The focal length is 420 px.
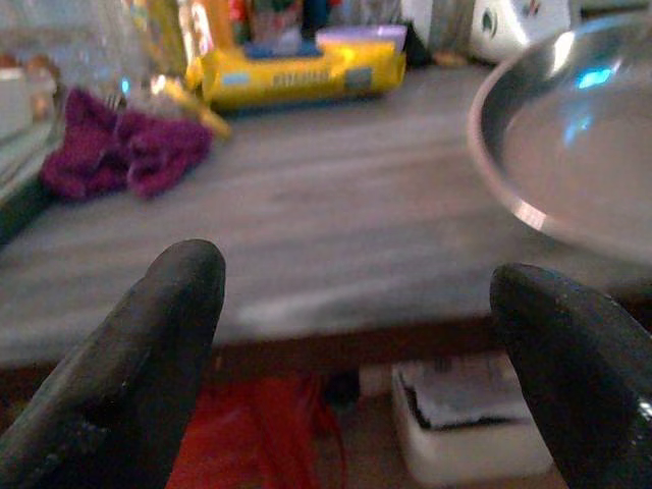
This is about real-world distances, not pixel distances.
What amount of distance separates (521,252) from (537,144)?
6.7 centimetres

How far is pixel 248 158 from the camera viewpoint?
36.8cm

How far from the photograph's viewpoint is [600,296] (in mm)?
77

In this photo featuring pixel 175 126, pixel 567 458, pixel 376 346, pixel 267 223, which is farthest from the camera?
pixel 175 126

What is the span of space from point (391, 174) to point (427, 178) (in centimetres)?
2.7

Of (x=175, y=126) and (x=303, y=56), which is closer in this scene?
(x=175, y=126)

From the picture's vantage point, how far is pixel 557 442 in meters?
0.075

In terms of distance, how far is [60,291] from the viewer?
0.226 meters

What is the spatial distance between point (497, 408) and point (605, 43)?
57.4 cm

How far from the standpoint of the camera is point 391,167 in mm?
330

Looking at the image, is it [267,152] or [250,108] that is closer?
[267,152]

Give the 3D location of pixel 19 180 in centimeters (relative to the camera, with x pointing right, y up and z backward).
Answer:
(-22.0, 4.3, -29.7)

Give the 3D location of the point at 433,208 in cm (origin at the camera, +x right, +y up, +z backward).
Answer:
(6.8, 2.1, -27.2)

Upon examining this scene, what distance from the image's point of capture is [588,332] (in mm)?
70

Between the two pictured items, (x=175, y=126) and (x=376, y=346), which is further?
(x=175, y=126)

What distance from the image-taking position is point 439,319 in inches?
8.26

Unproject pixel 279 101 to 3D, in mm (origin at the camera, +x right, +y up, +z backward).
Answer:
(-57, 160, -479)

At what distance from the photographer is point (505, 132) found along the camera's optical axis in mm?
245

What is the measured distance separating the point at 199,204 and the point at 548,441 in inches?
10.58

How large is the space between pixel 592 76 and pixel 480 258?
13.3 cm

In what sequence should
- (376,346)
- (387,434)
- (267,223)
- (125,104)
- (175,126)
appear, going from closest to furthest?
(376,346), (267,223), (175,126), (125,104), (387,434)

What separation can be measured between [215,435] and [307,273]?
31.6 cm

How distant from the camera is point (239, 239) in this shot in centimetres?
25.6
